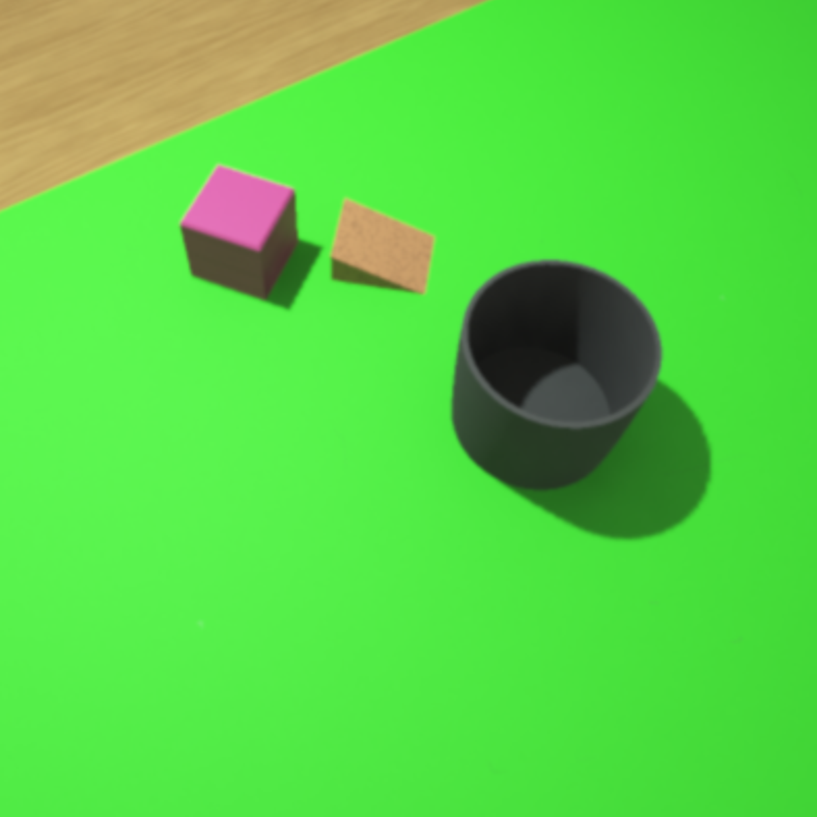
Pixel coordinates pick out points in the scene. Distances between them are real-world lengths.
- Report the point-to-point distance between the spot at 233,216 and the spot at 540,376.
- 0.182m
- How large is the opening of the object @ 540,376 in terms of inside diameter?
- 0.086m
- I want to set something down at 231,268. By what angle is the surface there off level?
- 90 deg
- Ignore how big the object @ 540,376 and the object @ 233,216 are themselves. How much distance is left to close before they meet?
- 0.113m
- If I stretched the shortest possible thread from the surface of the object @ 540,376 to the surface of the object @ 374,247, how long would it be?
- 0.051m
